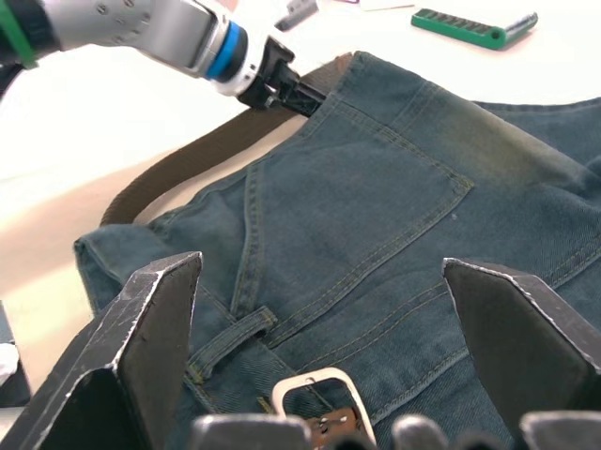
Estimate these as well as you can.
real distance the spot at pixel 274,372 to the buckle at 324,402	3 cm
the spot at pixel 560,268 to the spot at pixel 566,398 dist	21 cm
the buckle at 324,402 depth estimate	18 cm
real distance the spot at pixel 315,398 to the spot at pixel 307,291	7 cm
the spot at pixel 307,291 or the spot at pixel 315,398 in front	the spot at pixel 315,398
depth reading for the spot at pixel 566,398	6 cm
